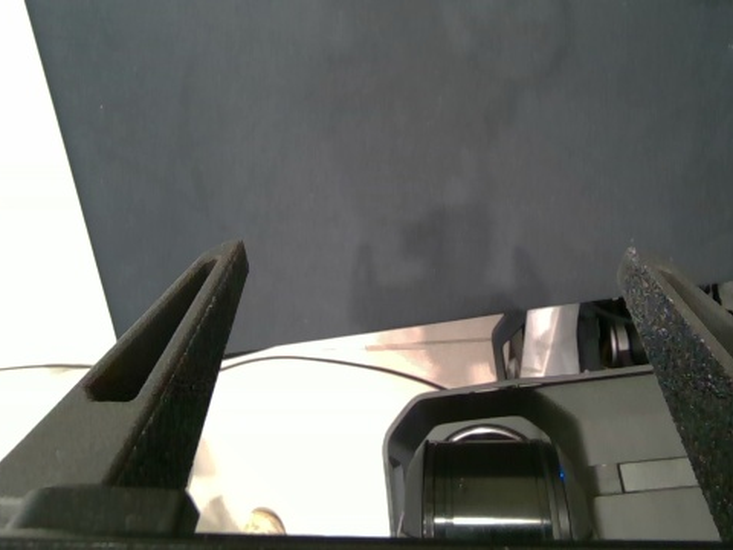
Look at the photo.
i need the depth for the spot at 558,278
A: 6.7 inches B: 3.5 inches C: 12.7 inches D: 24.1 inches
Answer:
C: 12.7 inches
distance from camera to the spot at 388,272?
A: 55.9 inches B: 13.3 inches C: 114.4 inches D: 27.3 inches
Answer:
B: 13.3 inches
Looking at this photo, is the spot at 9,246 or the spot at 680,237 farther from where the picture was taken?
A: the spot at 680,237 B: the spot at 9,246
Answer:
B: the spot at 9,246
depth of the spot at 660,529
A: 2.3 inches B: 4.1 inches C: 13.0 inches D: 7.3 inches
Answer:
C: 13.0 inches
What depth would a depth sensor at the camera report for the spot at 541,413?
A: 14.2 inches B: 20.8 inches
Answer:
A: 14.2 inches
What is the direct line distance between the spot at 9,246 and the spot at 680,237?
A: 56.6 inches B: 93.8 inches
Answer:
A: 56.6 inches
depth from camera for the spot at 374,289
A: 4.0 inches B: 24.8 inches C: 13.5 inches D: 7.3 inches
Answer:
C: 13.5 inches
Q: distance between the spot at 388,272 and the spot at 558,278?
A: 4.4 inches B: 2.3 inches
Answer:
A: 4.4 inches
